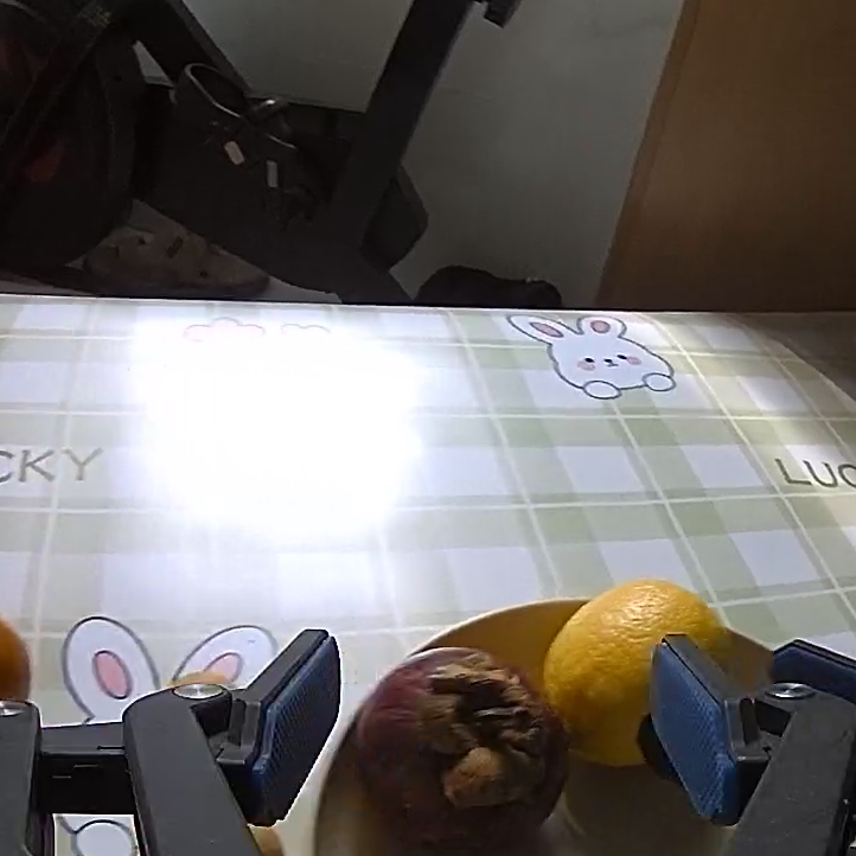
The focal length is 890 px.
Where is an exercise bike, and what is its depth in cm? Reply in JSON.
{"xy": [64, 135], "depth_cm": 103.9}
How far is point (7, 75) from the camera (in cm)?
99.9
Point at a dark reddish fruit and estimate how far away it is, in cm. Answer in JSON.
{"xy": [459, 751], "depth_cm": 21.7}
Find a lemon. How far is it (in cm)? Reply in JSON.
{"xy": [598, 670], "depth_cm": 25.5}
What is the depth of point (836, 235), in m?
0.614
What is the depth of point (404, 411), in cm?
41.0
